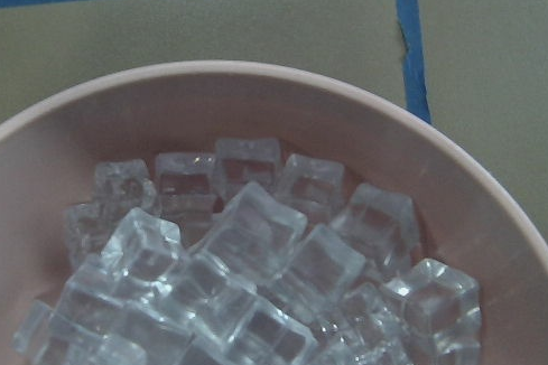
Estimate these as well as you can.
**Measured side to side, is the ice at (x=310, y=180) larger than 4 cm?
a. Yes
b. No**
b. No

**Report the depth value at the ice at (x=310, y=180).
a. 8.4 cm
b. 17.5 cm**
b. 17.5 cm

